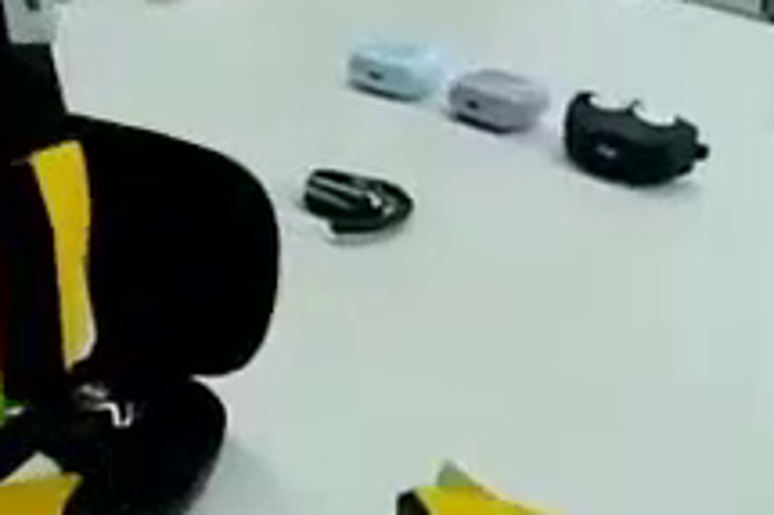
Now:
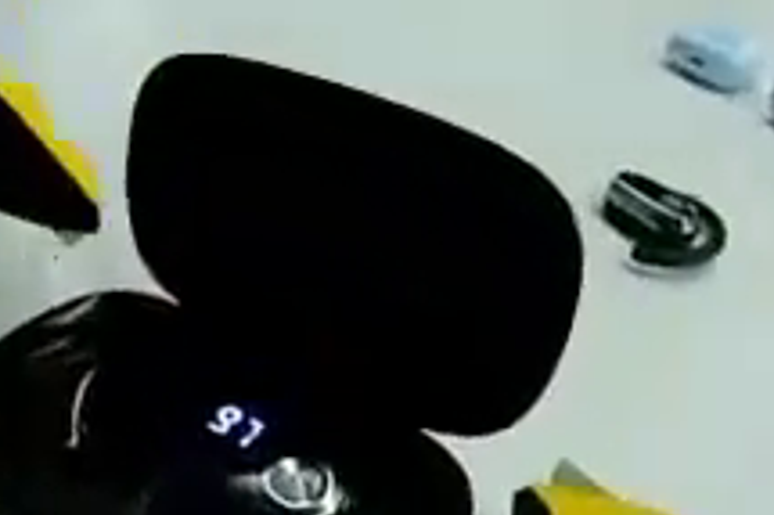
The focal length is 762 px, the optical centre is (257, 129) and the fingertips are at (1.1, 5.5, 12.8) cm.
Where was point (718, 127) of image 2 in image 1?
[401, 126]
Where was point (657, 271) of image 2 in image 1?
[352, 239]
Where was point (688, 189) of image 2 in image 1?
[374, 173]
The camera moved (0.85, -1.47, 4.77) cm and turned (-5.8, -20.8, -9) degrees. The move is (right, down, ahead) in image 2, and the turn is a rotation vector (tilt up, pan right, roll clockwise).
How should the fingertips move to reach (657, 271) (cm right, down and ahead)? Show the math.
Match in image 1: (352, 239)
Lens distortion: too large to triangulate
Depth: about 19.3 cm
Right of the camera: about 11.4 cm
Down from the camera: about 4.1 cm
Offset = (right, down, depth) - fingertips = (11.4, 4.1, 19.3) - (1.1, 5.5, 12.8) = (10.3, -1.4, 6.5) cm
Is that point where the fingertips would close? no
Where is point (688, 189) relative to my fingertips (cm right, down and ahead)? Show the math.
Match in image 1: (374, 173)
Lens distortion: too large to triangulate
Depth: about 23.5 cm
Right of the camera: about 15.1 cm
Down from the camera: about 2.1 cm
Offset = (right, down, depth) - fingertips = (15.1, 2.1, 23.5) - (1.1, 5.5, 12.8) = (14.0, -3.4, 10.7) cm
Is that point where the fingertips would close? no
